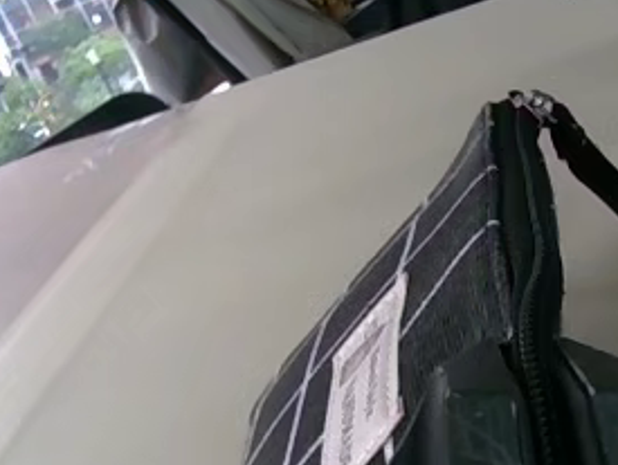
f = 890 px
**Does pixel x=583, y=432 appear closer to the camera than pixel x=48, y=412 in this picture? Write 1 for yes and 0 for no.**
1

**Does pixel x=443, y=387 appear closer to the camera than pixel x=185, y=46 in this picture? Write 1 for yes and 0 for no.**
1

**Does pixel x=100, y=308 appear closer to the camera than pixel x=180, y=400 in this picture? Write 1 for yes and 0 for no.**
0

